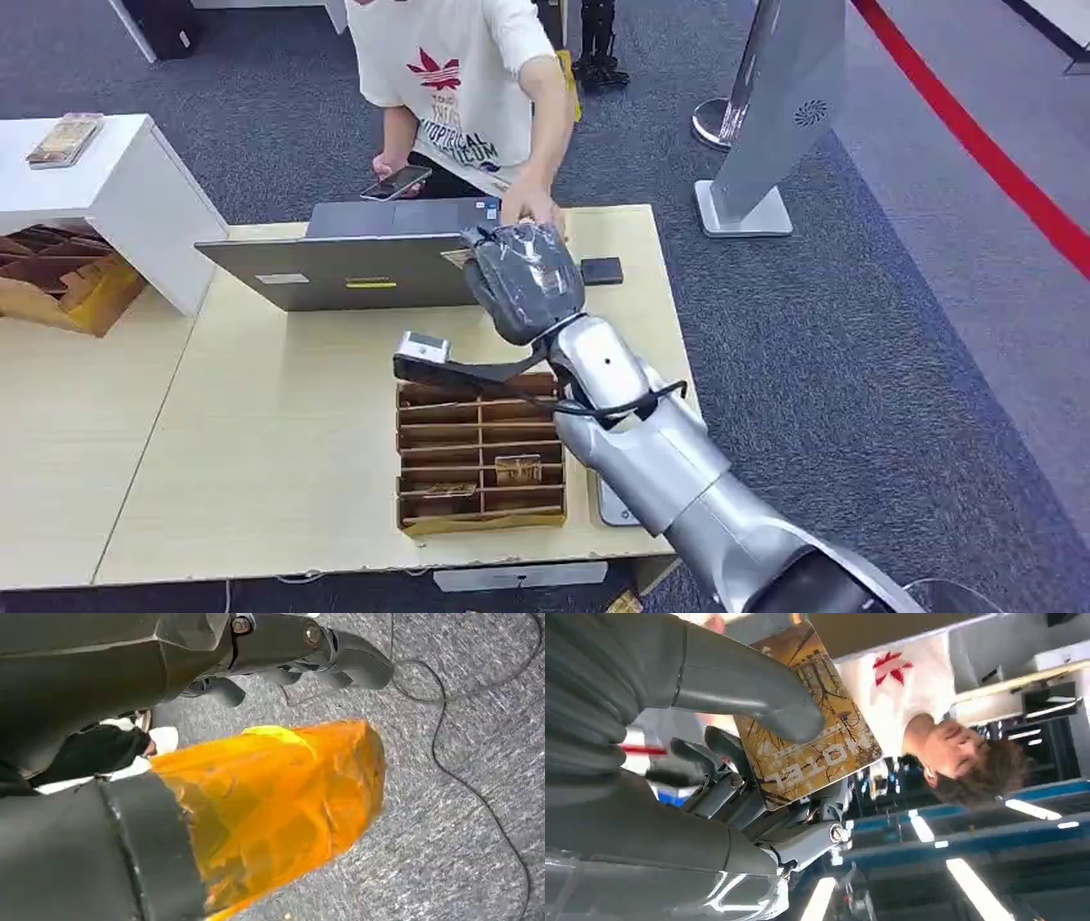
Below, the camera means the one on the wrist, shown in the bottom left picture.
> Can you see whether the surface at (386, 867) or the surface at (464, 722) is farther from the camera?
the surface at (386, 867)
> In terms of distance to the camera, which is greater: the surface at (510, 793) or the surface at (435, 682)?
the surface at (435, 682)
> I'd like the distance from the camera to the surface at (325, 619).
roughly 82.0 centimeters
> The surface at (435, 682) from the surface at (510, 793), distance?
roughly 21.6 centimeters
> Can you tell how far the surface at (316, 687) is from the camera?
roughly 84.6 centimeters
> Find the distance between the surface at (298, 715) and the camera.
roughly 89.1 centimeters
> Estimate the true distance between the surface at (325, 619) and the surface at (316, 687).
roughly 14.7 centimeters
